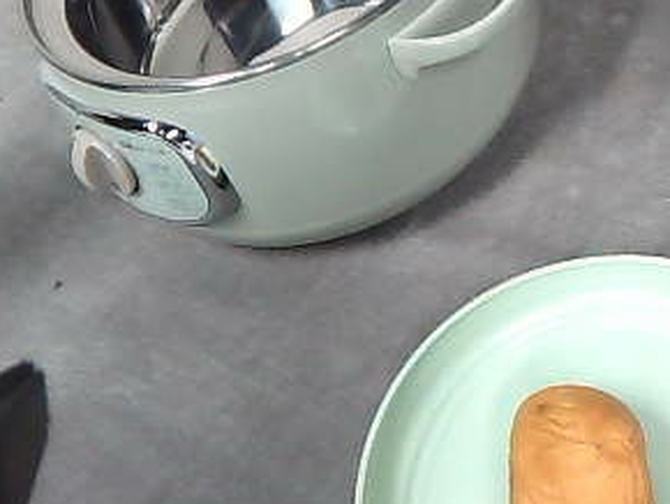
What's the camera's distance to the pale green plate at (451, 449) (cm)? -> 44.1 cm
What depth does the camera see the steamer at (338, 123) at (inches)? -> 17.6 in
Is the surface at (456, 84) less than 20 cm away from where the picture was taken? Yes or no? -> no
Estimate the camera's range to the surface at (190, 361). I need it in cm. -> 52.3 cm
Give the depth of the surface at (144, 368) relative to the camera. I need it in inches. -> 20.9 in
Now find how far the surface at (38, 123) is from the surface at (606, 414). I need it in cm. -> 42.9 cm
